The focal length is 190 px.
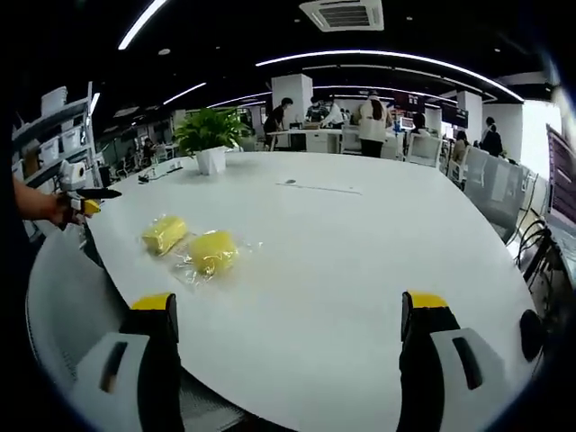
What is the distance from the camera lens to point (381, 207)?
1.522 ft

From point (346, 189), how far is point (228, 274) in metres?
0.45

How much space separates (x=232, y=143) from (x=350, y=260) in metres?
0.78

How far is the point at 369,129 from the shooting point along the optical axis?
7.524 ft

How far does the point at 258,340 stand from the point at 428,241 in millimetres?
361

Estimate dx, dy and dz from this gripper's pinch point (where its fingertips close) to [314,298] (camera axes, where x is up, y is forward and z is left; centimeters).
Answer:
(-6.0, 10.8, -2.3)

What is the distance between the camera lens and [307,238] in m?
0.36

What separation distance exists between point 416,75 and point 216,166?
5627 mm

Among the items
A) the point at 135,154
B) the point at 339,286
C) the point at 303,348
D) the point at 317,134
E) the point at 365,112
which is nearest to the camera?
the point at 303,348

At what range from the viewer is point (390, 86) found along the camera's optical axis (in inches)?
166.42

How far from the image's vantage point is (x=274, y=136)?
3651mm

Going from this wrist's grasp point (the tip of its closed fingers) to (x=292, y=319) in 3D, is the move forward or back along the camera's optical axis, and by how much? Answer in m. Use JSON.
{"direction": "forward", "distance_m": 0.079}

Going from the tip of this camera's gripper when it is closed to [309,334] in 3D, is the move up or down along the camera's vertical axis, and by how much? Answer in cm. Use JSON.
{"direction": "down", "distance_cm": 8.5}

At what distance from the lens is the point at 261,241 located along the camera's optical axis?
364mm

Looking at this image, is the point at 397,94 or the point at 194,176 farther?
the point at 397,94

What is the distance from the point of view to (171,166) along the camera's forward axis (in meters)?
1.17

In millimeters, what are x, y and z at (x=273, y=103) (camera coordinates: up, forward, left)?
(3270, 5002, 484)

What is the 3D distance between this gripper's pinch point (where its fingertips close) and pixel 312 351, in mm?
104

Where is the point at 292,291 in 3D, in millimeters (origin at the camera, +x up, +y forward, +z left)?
(-110, 251, -5)

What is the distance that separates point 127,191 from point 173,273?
3.292 ft

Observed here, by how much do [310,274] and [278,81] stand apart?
591.8 cm

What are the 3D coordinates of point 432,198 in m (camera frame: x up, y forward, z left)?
(0.049, 0.499, -0.476)

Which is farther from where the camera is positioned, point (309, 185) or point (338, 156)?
point (338, 156)

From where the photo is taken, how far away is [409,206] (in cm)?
46.0

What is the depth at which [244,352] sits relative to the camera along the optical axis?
0.17 meters

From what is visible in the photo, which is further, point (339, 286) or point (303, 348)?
point (339, 286)

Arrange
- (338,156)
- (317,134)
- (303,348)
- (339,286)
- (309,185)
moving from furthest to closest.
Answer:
(317,134) > (338,156) > (309,185) > (339,286) > (303,348)
